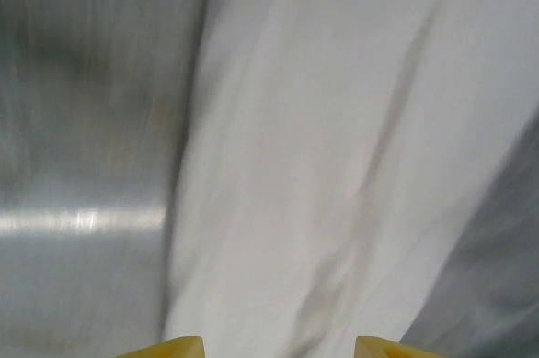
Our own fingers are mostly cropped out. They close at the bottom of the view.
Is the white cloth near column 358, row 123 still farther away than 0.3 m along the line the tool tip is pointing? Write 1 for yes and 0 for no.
0
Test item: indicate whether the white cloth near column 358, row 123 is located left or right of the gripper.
Easy: right.
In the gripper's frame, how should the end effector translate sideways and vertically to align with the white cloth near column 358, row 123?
Move 0.041 m right and 0.036 m up.
